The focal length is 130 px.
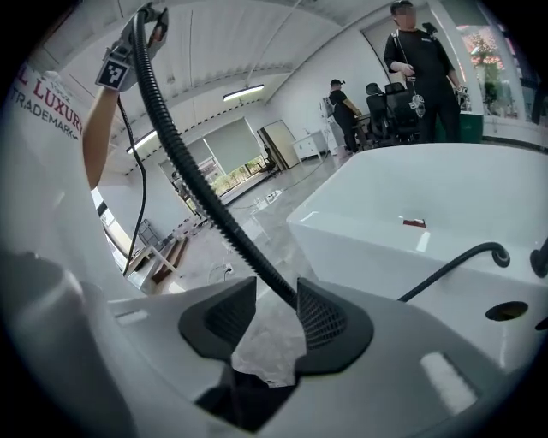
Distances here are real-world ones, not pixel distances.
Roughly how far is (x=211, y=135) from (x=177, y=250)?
3890 mm

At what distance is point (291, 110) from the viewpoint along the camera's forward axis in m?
3.602

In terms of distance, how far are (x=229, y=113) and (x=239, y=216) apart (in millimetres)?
3888

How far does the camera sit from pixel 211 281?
133.9 centimetres

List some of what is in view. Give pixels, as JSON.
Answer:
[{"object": "hose", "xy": [205, 198]}]

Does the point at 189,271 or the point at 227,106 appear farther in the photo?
the point at 227,106

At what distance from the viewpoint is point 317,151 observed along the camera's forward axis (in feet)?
11.890

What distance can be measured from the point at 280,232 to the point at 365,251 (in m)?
1.324

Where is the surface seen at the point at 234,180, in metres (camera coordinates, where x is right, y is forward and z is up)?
(-1.642, 4.679, 1.332)

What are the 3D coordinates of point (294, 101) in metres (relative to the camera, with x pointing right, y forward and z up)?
(0.525, 3.289, 3.637)

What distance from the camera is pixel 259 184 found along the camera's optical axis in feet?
15.796

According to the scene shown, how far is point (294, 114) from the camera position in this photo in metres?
3.642

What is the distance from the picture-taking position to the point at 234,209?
365.6 centimetres

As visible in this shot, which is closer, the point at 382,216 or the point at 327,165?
the point at 382,216

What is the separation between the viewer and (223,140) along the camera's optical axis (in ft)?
13.349

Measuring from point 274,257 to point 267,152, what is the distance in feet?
13.387

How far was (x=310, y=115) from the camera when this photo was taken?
3274 mm

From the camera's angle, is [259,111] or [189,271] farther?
[259,111]
